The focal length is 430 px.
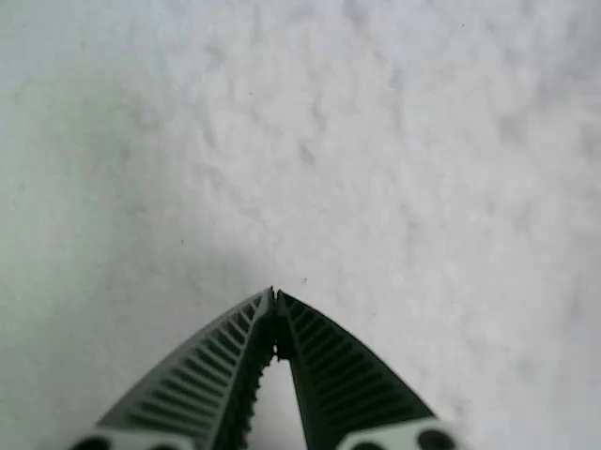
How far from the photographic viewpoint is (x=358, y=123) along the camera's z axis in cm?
13.8

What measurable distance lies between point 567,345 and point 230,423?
0.106m

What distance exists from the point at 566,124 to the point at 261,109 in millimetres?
94

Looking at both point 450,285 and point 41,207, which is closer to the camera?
point 450,285

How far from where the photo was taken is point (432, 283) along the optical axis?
13.5 centimetres

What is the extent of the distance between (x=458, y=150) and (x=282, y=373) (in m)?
0.091

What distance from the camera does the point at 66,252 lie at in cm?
15.7

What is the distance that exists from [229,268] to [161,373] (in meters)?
0.059

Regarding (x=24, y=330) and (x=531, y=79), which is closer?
(x=531, y=79)

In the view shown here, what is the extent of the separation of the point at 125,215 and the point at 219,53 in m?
0.065

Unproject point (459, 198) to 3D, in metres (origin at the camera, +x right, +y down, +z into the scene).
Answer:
(0.052, -0.007, 0.133)

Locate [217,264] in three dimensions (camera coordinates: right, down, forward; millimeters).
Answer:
(-26, 15, 146)

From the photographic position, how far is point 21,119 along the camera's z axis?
0.161m

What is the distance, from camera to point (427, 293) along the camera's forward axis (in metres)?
0.135

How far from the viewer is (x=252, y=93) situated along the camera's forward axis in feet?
0.475

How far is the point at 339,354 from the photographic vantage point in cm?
9.7

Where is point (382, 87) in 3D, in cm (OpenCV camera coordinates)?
(2.9, -4.3, 13.7)

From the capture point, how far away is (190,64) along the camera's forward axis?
14.9cm

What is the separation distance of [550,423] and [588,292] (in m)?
0.041

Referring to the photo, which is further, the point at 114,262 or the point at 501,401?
the point at 114,262

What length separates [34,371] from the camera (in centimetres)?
15.8
